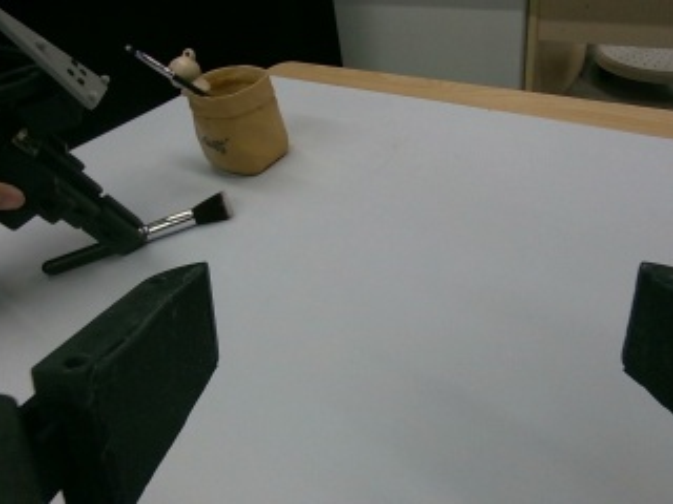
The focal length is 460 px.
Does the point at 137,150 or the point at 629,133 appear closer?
the point at 629,133

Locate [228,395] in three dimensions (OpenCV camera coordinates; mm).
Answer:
(-58, 78, 251)

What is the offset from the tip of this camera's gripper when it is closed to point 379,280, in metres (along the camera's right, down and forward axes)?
(0.009, 0.010, 0.183)

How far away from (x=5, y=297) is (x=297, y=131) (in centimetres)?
28.9

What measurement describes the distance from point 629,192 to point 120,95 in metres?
1.229

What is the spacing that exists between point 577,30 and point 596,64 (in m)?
0.693

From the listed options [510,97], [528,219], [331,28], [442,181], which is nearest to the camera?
[528,219]

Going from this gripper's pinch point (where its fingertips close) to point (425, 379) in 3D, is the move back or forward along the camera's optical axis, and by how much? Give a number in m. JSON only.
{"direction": "forward", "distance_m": 0.123}

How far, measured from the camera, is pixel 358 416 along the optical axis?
8.88 inches

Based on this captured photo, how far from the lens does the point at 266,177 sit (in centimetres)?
42.3

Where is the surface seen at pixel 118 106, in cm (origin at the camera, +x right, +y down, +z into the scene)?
(-55.3, -37.4, 121.6)

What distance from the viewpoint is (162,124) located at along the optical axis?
0.564 m

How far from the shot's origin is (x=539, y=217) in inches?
12.21

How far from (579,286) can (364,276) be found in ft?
0.431

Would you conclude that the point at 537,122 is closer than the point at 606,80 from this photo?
Yes

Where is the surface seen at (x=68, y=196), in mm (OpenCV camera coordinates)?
(-176, -37, 317)

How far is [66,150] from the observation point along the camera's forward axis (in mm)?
345

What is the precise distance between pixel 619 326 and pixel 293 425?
0.588ft

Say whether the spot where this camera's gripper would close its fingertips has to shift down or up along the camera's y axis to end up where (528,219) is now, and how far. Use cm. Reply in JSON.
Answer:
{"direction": "up", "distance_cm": 3.1}

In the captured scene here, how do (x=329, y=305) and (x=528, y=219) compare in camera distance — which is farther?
(x=528, y=219)

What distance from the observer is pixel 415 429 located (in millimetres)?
214

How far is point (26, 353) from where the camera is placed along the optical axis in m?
0.306

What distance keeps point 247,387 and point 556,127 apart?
1.117 feet

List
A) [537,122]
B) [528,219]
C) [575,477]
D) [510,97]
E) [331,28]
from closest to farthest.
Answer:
[575,477] → [528,219] → [537,122] → [510,97] → [331,28]

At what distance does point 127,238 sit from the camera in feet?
1.183

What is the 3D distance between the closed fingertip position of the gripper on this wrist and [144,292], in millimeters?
60

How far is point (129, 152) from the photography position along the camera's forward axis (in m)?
0.521
